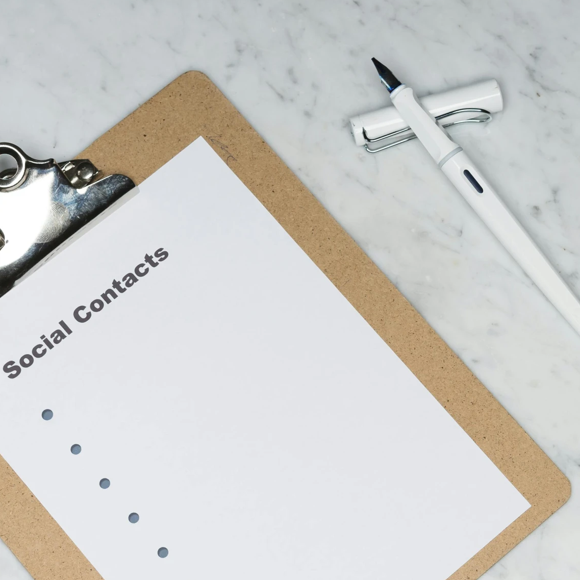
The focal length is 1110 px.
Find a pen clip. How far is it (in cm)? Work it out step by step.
Pixel: (410, 134)
Edge pixels: (364, 146), (488, 110)
Size in the image = √((488 − 364)² + (146 − 110)²) = 129 px
Real size ≈ 5.5 cm
Distance = focal length × real size / size in the image = 1110 × 5.5 / 129 = 47.3 cm
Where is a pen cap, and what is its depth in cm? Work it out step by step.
Pixel: (432, 105)
Edge pixels: (352, 131), (500, 89)
Size in the image = √((500 − 352)² + (131 − 89)²) = 154 px
Real size ≈ 6.5 cm
Distance = focal length × real size / size in the image = 1110 × 6.5 / 154 = 46.9 cm
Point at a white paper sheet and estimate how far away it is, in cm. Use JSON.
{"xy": [228, 441], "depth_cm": 44.5}
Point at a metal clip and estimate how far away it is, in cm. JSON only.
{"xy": [33, 212], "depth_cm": 44.8}
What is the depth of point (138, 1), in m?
0.477
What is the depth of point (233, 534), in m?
0.439
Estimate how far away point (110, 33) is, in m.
0.474
